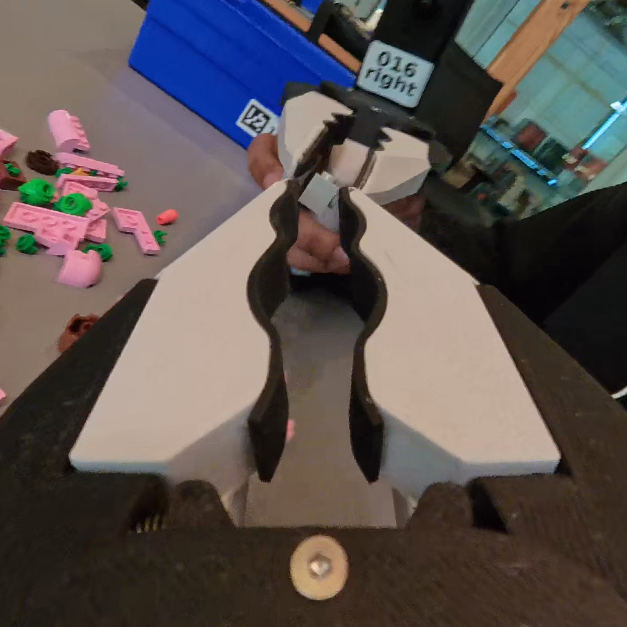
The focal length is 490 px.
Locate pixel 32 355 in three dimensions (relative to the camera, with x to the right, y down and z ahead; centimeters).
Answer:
(-10.0, 1.3, 18.3)

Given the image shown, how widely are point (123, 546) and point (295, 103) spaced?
0.185 m

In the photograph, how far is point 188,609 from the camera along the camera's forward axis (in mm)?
53

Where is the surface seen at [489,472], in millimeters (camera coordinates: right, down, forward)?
(23, 20, 67)

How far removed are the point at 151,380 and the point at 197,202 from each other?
274 millimetres

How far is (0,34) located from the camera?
326 mm

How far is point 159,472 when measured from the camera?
6.8 cm

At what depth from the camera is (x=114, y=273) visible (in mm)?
236

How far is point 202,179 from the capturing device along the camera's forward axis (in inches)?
14.13

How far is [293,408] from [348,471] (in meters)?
0.038

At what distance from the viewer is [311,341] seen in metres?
0.298

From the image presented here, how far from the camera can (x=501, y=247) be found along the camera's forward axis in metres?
0.421

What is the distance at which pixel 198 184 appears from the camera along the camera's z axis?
352 millimetres

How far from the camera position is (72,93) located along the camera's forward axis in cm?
33.2

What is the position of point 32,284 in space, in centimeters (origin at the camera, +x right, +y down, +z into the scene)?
(-11.4, -1.4, 20.2)
